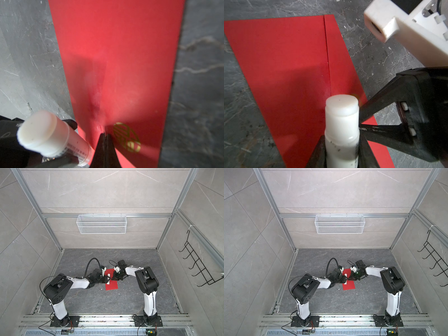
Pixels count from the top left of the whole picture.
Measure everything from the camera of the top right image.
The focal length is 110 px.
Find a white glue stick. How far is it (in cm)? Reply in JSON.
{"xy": [341, 116], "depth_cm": 6.5}
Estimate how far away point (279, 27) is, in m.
0.107
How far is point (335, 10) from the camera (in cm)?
15.2
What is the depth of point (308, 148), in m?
0.102
